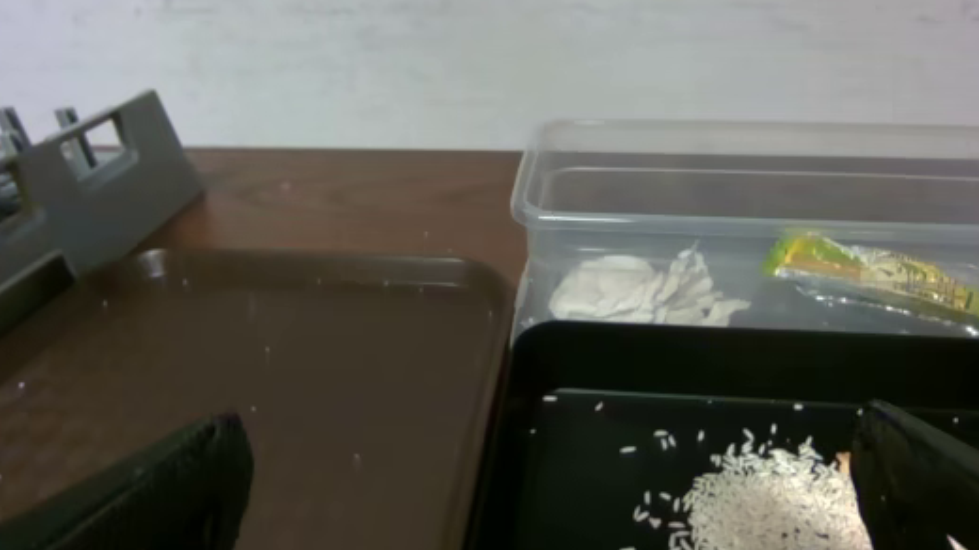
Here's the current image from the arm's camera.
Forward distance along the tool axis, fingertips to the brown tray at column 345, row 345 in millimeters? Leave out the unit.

233

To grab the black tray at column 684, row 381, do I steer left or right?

right

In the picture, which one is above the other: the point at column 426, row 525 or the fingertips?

the fingertips

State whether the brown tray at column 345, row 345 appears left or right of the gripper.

left

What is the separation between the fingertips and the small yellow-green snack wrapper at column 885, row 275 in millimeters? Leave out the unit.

318

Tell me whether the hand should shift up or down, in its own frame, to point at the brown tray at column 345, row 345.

down

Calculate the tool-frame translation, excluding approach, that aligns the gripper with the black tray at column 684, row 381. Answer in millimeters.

right: 76 / down: 133

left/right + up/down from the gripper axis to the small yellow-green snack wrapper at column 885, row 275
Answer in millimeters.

right: 195 / down: 92

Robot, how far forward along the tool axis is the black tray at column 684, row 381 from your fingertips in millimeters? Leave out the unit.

191

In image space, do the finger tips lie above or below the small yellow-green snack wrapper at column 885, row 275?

below

